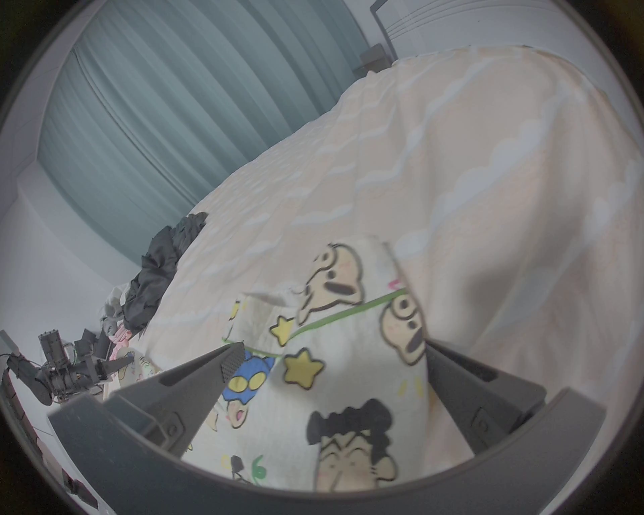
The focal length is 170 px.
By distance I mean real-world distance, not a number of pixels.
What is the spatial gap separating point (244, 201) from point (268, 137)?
38.33 inches

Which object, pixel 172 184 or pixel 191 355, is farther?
pixel 172 184

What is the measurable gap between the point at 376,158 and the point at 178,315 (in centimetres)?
37.0

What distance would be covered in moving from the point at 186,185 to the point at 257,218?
1472 mm

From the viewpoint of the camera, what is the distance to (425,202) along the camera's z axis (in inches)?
3.99

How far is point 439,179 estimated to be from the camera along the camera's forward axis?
0.09 meters

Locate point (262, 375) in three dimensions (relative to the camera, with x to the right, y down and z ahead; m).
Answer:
(-0.039, 0.077, 0.098)

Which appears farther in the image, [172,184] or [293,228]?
[172,184]

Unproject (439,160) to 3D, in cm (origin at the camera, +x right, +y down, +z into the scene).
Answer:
(7.9, -6.5, 9.3)

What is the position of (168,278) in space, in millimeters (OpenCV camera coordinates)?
(-427, 57, 383)

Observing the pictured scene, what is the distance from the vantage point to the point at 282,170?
38.9cm

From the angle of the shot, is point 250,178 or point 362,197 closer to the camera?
point 362,197

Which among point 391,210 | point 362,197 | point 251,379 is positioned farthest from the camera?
point 362,197

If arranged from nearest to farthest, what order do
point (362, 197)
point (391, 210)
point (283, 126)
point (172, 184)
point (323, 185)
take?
point (391, 210), point (362, 197), point (323, 185), point (283, 126), point (172, 184)

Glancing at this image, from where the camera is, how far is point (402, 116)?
0.13 m

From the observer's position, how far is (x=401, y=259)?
0.10 metres

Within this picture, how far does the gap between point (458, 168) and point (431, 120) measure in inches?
2.23

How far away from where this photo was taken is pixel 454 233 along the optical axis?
0.257 feet

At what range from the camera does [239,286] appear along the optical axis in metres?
0.18

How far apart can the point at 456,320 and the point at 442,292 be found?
0.053 ft

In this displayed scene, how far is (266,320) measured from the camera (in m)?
0.13

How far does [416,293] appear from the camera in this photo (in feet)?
0.28

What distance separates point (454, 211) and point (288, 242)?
0.14 m
